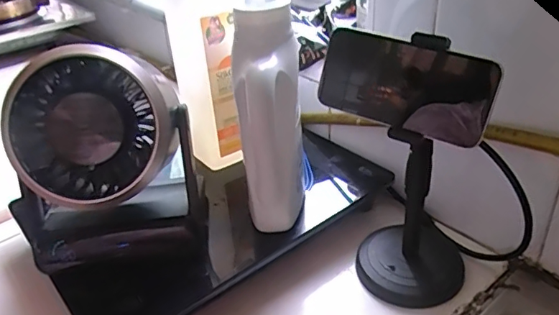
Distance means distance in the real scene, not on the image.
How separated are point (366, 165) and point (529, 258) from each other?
0.659 feet

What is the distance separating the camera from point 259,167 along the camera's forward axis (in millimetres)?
478

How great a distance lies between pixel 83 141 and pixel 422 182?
312 mm

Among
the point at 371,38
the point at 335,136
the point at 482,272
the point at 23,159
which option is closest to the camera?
the point at 371,38

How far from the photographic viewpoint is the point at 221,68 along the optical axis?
567 mm

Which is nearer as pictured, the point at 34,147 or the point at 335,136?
the point at 34,147

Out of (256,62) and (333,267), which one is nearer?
(256,62)

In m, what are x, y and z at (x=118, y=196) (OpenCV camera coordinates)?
(-0.142, 0.035, 0.440)

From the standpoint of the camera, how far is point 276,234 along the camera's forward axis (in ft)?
1.732

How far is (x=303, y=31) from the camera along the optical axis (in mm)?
718

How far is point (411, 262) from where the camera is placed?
511 mm

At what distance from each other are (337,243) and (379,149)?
17.9cm

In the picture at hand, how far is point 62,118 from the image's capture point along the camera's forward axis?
44.1 centimetres

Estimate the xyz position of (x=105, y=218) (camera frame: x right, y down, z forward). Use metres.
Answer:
(-0.174, 0.061, 0.497)

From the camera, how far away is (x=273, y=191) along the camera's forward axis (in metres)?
0.491

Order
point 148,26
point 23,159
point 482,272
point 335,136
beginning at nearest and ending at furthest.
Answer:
point 23,159, point 482,272, point 335,136, point 148,26

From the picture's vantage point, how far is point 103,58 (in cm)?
43.9

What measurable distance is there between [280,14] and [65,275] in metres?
0.332

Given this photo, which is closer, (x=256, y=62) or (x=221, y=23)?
(x=256, y=62)

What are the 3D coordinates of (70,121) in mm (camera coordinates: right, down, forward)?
(-186, -32, 442)

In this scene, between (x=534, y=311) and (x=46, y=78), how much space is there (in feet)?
1.643

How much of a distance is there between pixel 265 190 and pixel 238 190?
179 millimetres

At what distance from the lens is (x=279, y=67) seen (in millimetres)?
459
